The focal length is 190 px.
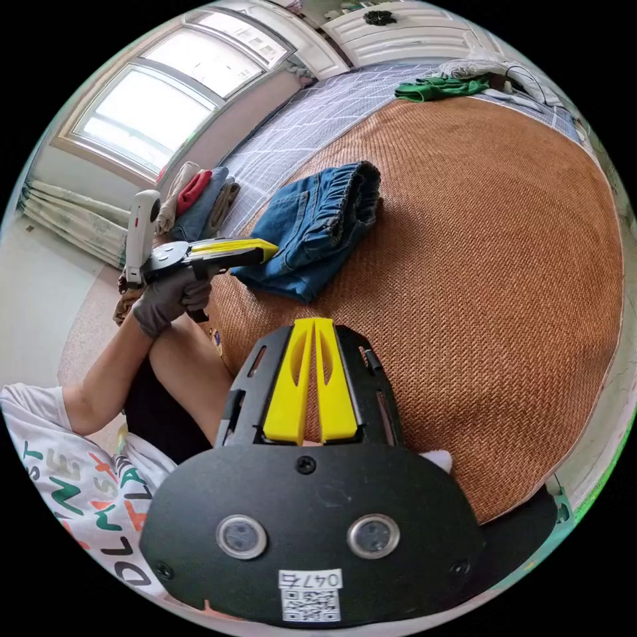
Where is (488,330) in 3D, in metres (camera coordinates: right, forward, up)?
(0.189, 0.159, -0.008)

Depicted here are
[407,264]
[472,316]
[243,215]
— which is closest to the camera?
[472,316]

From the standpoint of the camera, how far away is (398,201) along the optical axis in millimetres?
256

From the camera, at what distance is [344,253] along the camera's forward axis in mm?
260

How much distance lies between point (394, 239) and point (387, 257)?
0.031 m

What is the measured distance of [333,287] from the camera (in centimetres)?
27.2

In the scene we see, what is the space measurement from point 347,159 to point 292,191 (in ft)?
0.573

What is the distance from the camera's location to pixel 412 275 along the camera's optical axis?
0.718 ft

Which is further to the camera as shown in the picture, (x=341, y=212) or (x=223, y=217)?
(x=223, y=217)

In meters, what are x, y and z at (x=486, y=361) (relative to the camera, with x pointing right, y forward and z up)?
(0.181, 0.152, -0.041)

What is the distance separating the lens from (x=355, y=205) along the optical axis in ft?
0.798

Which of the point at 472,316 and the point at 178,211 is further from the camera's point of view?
the point at 178,211

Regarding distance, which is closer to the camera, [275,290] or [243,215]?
[275,290]

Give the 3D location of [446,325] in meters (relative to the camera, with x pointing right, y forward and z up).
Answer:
(0.145, 0.185, -0.002)

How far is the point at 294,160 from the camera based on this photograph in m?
0.479

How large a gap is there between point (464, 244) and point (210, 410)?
0.451 m

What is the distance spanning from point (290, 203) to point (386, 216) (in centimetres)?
19.7

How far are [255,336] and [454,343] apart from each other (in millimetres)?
309

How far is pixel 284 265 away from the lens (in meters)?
0.267

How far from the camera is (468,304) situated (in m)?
0.177

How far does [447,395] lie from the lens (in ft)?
0.543

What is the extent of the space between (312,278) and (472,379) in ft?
0.788

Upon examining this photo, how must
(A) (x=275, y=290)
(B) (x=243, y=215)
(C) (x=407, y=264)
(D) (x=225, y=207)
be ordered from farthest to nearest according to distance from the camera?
(D) (x=225, y=207), (B) (x=243, y=215), (A) (x=275, y=290), (C) (x=407, y=264)
